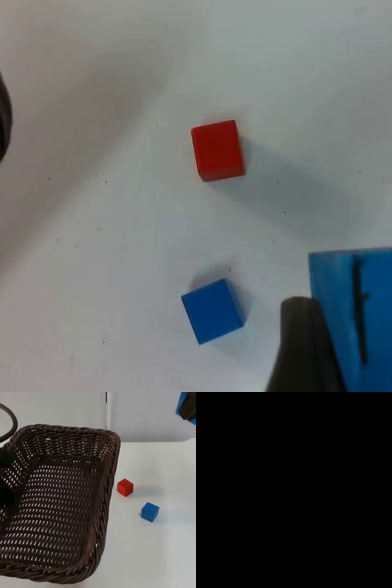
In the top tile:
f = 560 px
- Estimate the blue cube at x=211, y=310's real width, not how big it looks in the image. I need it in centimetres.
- 3.0 centimetres
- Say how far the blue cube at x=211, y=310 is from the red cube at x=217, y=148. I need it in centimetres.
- 9.8 centimetres
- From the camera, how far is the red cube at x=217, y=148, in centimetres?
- 34.8 centimetres
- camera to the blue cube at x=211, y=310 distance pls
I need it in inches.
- 12.9 inches
